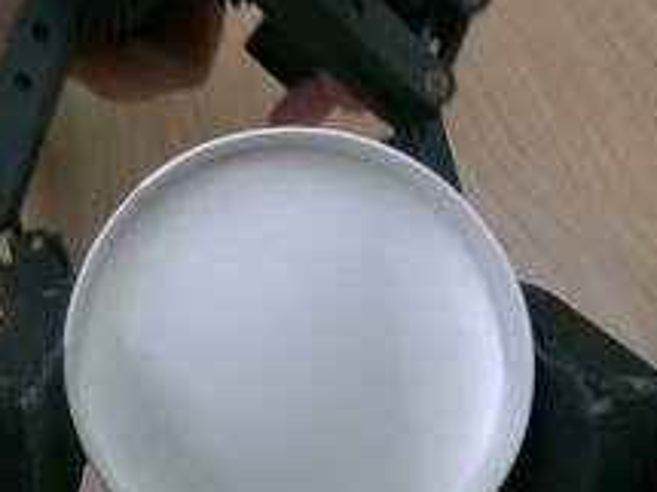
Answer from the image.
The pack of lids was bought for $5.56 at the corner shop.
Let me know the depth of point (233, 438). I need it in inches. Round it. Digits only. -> 3
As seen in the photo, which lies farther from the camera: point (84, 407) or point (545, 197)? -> point (545, 197)
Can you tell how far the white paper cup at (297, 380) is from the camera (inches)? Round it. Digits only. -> 3
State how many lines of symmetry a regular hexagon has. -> A regular hexagon has six lines of symmetry.
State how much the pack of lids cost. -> $5.56
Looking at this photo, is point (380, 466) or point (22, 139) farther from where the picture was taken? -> point (22, 139)
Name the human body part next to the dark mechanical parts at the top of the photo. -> Hand
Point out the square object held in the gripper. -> It is round, not square.
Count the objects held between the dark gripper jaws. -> One object
